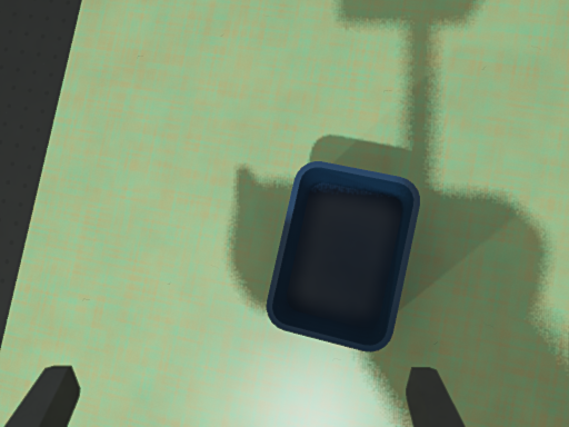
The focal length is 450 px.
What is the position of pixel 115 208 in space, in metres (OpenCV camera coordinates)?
(-0.119, -0.004, 0.313)

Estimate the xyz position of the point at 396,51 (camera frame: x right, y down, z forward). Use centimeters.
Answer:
(7.4, -10.7, 29.4)

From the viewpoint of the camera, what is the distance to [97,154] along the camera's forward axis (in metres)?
0.319

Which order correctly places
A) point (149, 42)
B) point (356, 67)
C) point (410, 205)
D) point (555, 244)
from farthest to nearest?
1. point (149, 42)
2. point (356, 67)
3. point (555, 244)
4. point (410, 205)

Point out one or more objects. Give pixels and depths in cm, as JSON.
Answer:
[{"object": "bin", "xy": [343, 255], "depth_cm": 28.4}]

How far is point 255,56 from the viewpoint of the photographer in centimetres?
30.8

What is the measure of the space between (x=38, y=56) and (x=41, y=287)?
3.523 ft

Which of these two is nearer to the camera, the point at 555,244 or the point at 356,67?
the point at 555,244

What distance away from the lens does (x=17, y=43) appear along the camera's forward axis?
1.175m

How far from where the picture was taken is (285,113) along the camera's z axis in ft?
0.989

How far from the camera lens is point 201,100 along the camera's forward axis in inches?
12.25

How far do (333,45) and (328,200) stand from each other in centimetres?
10.6

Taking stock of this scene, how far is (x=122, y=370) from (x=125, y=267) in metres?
0.070

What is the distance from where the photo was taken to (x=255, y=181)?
0.300 meters

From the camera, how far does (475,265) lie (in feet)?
0.904

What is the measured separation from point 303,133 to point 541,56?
0.157 meters

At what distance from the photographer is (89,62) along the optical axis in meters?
0.326

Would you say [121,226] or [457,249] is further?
[121,226]
